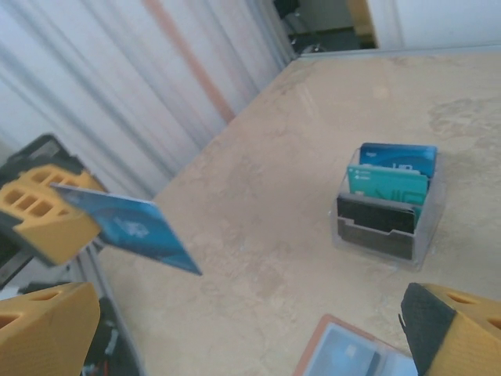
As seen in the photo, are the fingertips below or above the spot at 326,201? In the photo, the fingertips are below the spot at 326,201.
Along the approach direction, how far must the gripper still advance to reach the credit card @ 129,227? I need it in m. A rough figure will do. Estimated 0.06 m.
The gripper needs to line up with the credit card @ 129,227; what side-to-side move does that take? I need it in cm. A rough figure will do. 6 cm to the left.
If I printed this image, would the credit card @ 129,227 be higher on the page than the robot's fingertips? Yes.
